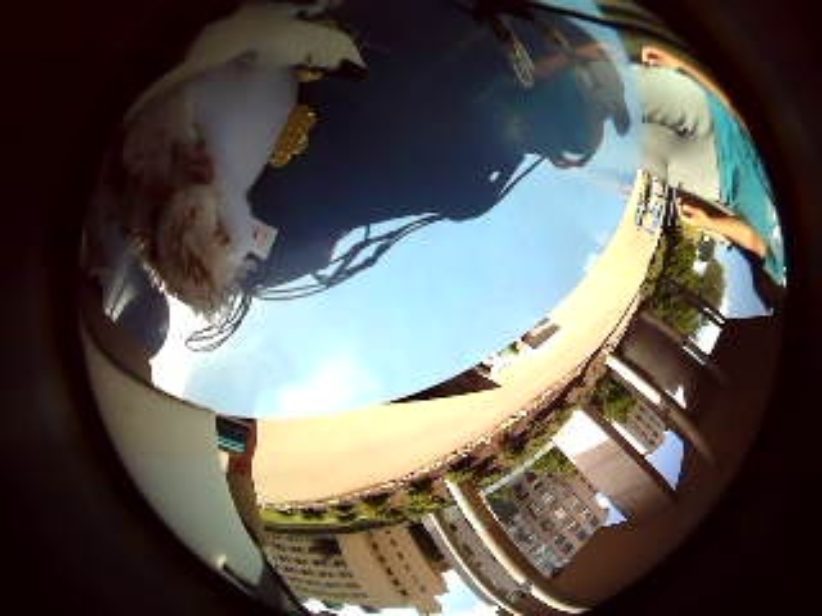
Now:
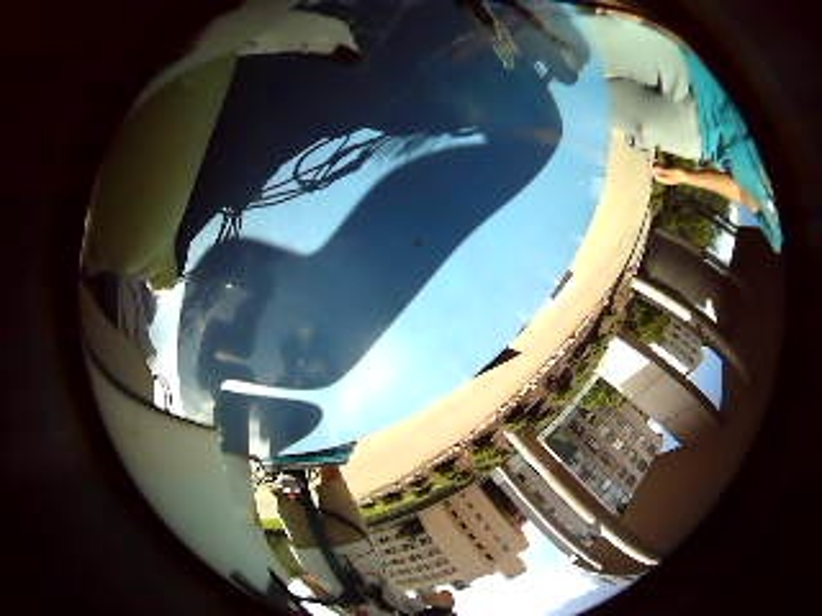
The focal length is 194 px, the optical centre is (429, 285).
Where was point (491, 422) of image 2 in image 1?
[435, 468]
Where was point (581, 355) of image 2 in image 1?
[543, 419]
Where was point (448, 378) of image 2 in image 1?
[400, 363]
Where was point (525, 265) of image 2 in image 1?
[554, 210]
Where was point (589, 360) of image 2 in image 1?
[550, 426]
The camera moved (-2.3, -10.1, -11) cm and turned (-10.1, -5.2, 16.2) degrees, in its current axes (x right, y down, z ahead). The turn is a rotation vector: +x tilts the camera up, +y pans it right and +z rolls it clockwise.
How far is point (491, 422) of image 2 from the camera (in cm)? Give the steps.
Same point in image 1: (435, 468)
Lens distortion: too large to triangulate
Estimated depth ≈ 386.0 cm
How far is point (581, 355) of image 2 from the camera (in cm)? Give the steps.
Same point in image 1: (543, 419)
Lens distortion: too large to triangulate
Estimated depth ≈ 478.1 cm
